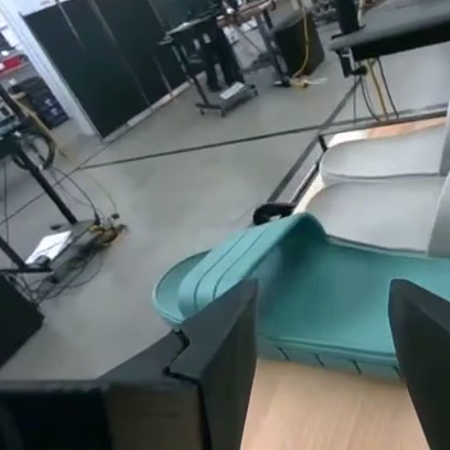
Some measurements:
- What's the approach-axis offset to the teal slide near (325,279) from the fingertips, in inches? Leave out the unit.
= 6.6
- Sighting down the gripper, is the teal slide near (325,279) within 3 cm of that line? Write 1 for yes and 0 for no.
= 0
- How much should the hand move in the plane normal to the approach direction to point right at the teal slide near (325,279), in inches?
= 0.6 to the right, 3.3 down
